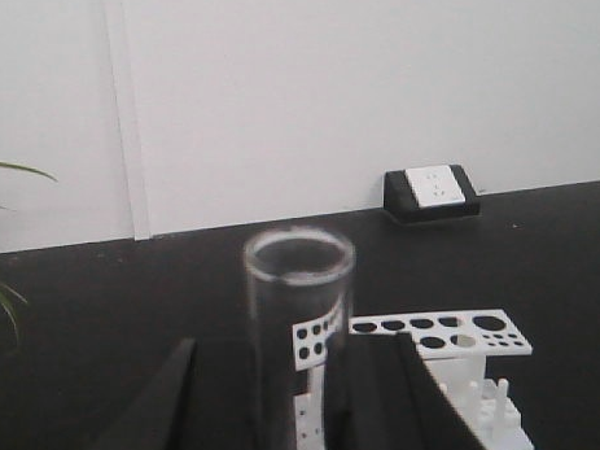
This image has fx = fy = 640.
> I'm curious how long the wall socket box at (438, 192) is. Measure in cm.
15.3 centimetres
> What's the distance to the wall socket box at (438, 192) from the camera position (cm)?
111.2 centimetres
